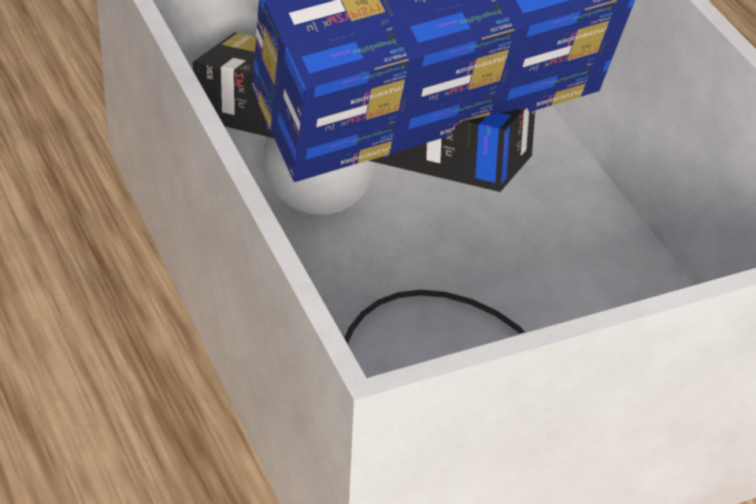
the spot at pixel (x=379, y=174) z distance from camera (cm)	108.1
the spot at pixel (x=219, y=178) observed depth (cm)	83.8
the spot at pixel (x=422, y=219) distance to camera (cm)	105.1
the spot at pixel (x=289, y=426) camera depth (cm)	82.7
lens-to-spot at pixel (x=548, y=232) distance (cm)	104.7
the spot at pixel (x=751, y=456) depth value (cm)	87.2
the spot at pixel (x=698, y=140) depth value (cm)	97.2
